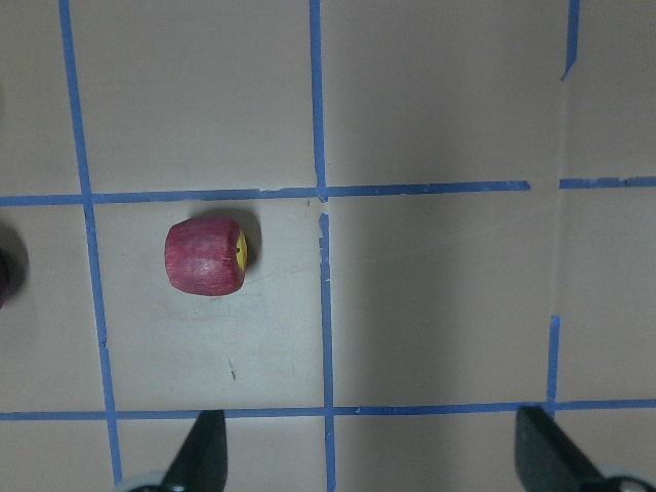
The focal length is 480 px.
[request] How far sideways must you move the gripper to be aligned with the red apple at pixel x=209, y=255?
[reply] Left 0.122 m.
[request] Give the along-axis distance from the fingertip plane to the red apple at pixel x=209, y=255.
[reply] Approx. 0.266 m.
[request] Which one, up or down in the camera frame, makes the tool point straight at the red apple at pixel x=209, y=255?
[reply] Up.
